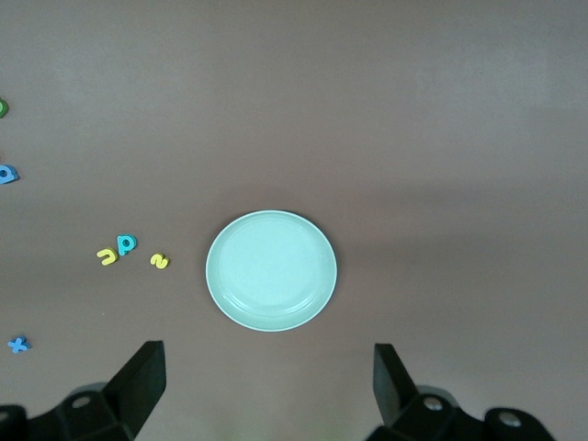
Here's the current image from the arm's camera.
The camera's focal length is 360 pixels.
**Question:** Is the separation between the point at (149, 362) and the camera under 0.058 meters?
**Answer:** No.

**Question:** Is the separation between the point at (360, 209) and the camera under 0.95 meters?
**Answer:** Yes.

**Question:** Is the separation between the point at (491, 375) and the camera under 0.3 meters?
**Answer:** No.

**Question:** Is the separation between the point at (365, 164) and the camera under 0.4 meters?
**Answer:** No.

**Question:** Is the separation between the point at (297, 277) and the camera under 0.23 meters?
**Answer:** No.

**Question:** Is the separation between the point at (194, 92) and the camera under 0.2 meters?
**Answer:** No.

